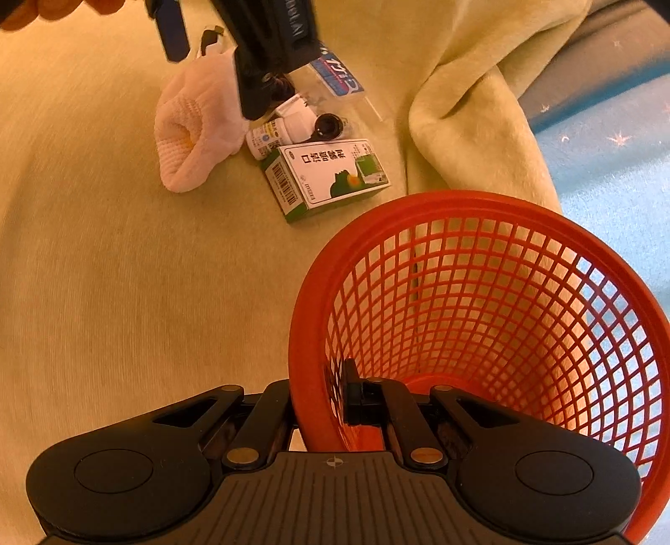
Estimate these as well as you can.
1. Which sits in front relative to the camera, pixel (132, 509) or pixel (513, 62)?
pixel (132, 509)
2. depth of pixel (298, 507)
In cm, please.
~4.4 cm
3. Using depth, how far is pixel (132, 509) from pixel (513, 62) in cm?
~71.6 cm
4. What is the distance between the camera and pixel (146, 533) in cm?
~3.2 cm
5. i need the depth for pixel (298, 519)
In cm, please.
~4.1 cm
